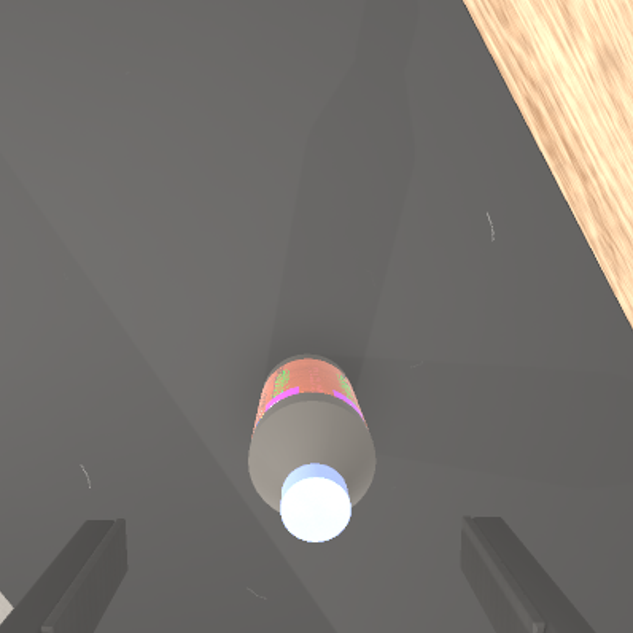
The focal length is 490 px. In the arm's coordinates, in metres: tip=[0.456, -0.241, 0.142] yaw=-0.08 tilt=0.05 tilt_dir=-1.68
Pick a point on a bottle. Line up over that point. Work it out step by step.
Bottle: pixel (310, 447)
Spot straight below the gripper: (294, 342)
Offset right in the picture ≈ 0.008 m
Offset up in the picture ≈ -0.023 m
Picture right, in the arm's axes = (cos(yaw), sin(yaw)) = (cos(-0.08), sin(-0.08)) = (0.997, -0.080)
Picture up, in the arm's axes = (-sin(yaw), cos(yaw)) = (0.080, 0.997)
Move = offset right × picture right + offset up × picture up = 0.008 × (0.997, -0.080) + (-0.023) × (0.080, 0.997) = (0.006, -0.024) m
Target = tip + move = (0.456, -0.241) + (0.006, -0.024) = (0.462, -0.265) m
Length of the move = √(0.006² + (-0.024)²) = 0.025 m
Lined up before the move (within 0.02 m)? 0.025 ≥ 0.02, so no
